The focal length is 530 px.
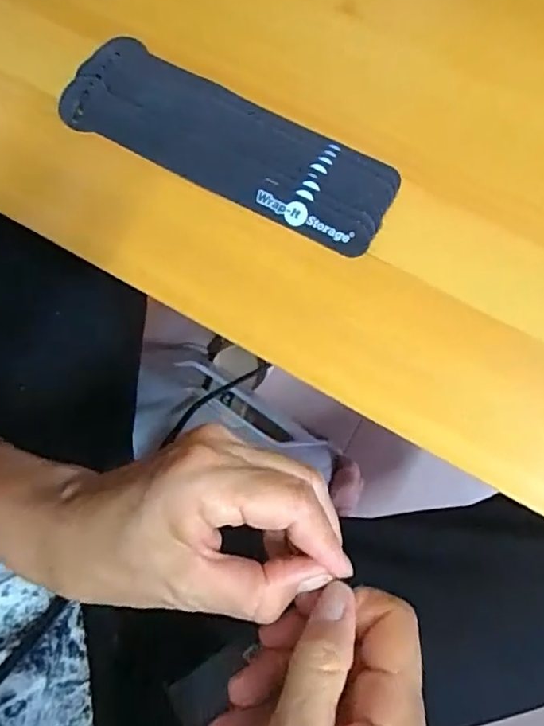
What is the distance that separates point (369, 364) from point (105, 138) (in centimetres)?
20.3

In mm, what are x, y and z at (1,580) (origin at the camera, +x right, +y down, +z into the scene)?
(-117, 91, 281)

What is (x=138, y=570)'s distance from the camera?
0.227 meters

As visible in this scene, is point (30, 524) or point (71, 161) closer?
point (30, 524)

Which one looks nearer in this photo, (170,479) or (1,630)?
(170,479)

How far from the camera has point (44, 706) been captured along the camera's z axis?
0.915ft

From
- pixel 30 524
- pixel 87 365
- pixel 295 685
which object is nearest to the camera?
pixel 295 685

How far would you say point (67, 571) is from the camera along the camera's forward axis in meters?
0.236

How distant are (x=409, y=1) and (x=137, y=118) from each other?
18.2 centimetres

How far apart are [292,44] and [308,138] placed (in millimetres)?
74

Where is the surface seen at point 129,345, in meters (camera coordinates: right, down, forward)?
(-0.132, -0.026, 0.536)

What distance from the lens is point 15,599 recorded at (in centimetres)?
27.7

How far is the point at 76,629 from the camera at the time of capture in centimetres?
30.5

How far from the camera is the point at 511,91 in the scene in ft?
0.959

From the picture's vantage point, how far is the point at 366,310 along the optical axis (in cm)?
27.0

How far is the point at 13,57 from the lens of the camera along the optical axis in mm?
326

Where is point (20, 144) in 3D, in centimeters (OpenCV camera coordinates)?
(-14.9, -13.6, 32.1)

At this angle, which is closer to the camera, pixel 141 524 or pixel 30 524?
pixel 141 524

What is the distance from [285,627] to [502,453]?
122 mm

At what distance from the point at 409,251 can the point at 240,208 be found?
9.6 cm

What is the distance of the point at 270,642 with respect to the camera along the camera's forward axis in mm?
244

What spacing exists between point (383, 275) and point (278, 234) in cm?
6.1

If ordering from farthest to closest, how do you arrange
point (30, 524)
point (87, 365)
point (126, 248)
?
point (87, 365) > point (126, 248) > point (30, 524)
